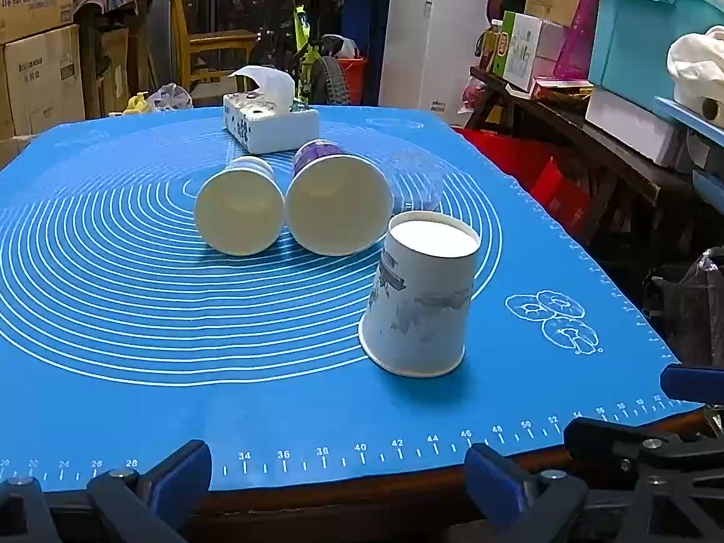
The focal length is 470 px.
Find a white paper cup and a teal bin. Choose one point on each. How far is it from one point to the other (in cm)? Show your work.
White paper cup: pixel (410, 331), depth ~ 25.6 cm
Teal bin: pixel (643, 15), depth ~ 57.5 cm
Offset in the image plane ~ 80.0 cm
Depth offset = 57.5 - 25.6 = 31.9 cm
Distance = sqrt(offset in the image plane**2 + depth offset**2) = sqrt(80.0**2 + 31.9**2) = 86.1 cm
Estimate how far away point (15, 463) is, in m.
0.199
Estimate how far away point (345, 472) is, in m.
0.221
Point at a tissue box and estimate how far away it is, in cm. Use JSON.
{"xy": [247, 114], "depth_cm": 50.0}
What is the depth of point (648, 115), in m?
0.665
